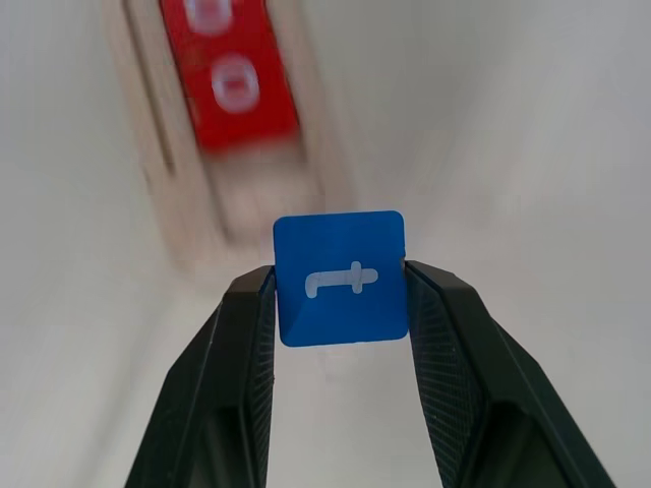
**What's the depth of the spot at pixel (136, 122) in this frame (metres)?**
0.120 m

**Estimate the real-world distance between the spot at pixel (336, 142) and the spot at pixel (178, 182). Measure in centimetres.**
5.0 cm

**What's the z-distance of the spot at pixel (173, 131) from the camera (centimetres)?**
12.0 cm

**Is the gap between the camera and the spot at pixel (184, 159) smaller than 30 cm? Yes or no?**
yes

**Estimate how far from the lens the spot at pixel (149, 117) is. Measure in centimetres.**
12.0 cm

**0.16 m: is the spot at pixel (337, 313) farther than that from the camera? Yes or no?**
no

